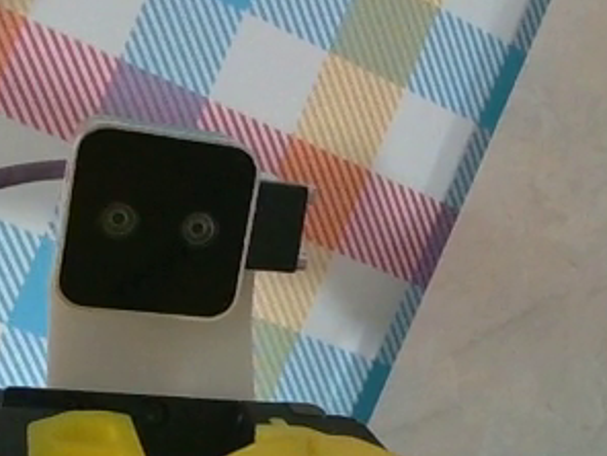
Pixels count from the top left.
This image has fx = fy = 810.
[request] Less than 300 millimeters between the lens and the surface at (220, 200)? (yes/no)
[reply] yes
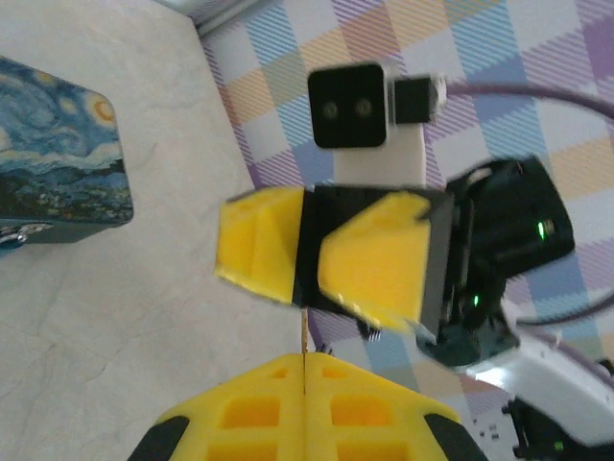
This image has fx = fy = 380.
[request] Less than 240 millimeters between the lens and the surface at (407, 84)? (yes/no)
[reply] yes
